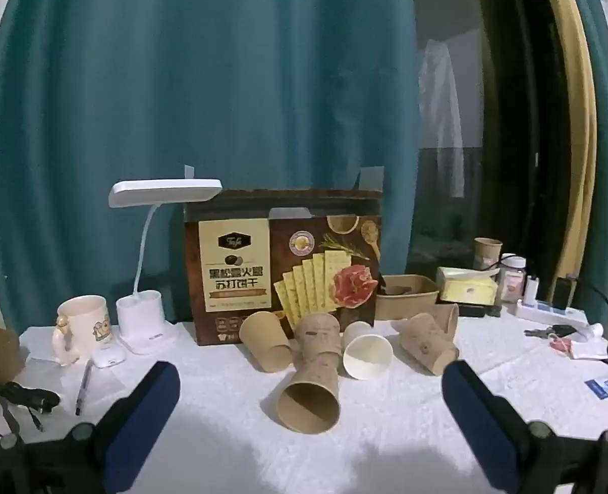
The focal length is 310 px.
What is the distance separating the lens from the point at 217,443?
289mm

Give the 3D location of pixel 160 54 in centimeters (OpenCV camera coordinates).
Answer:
(-27.0, -37.0, 45.8)

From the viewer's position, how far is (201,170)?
0.55 metres

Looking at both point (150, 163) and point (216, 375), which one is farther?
point (150, 163)

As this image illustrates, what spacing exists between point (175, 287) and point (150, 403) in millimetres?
555

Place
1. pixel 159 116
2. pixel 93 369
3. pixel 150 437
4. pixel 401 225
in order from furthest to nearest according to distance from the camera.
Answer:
pixel 401 225
pixel 159 116
pixel 93 369
pixel 150 437

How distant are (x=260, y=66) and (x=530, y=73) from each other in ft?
3.80

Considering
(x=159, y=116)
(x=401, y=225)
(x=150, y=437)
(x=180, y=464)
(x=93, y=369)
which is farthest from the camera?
(x=401, y=225)

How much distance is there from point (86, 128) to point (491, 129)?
57.44 inches

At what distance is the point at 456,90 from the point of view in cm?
129.3

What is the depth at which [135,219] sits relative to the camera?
532 mm

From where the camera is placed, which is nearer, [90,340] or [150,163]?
[90,340]

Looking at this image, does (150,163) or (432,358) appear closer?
(432,358)

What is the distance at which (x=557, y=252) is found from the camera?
864 mm

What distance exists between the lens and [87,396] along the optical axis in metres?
0.32

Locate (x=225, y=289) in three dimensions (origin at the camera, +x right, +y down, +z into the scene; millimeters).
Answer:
(-127, 68, 488)

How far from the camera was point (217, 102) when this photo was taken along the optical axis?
0.52 meters

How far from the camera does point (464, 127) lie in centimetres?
129.6

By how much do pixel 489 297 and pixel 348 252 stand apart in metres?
0.33

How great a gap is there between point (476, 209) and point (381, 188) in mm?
966

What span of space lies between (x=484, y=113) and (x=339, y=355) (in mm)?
1338

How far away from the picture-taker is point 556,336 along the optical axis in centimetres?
44.8

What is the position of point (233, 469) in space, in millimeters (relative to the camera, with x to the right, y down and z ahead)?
(-75, 228, 255)
